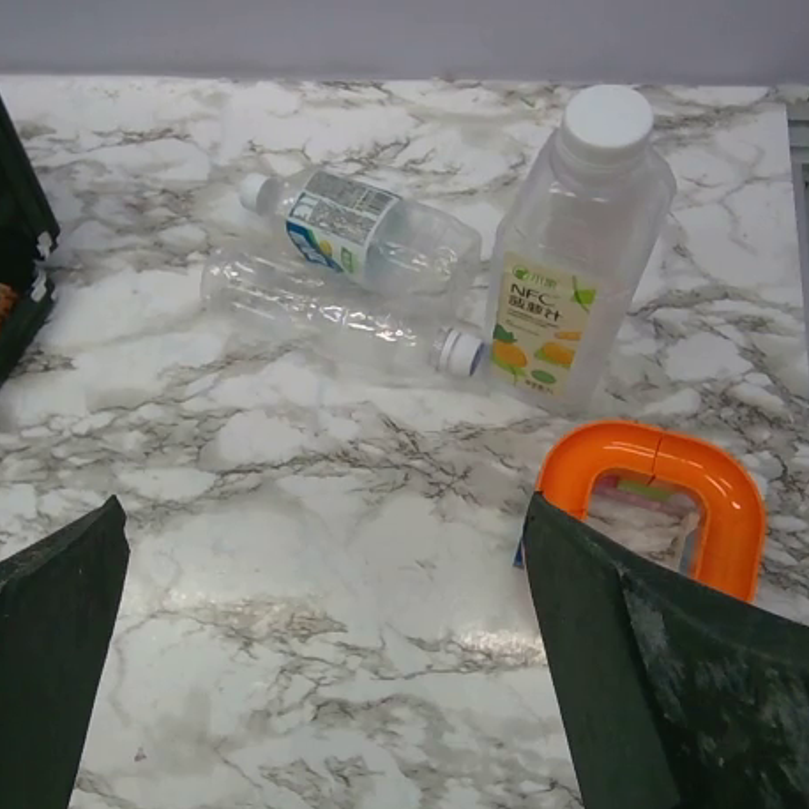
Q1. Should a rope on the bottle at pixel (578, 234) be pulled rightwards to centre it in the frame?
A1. no

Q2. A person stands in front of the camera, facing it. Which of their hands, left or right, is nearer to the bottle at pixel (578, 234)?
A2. left

